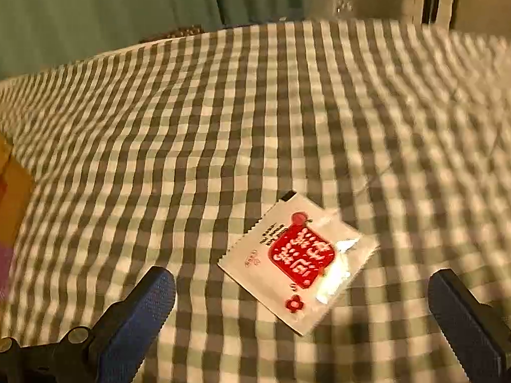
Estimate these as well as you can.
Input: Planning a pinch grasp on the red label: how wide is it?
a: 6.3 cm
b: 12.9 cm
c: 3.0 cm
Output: c
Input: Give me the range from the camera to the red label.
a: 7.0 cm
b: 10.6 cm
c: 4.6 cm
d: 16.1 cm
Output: d
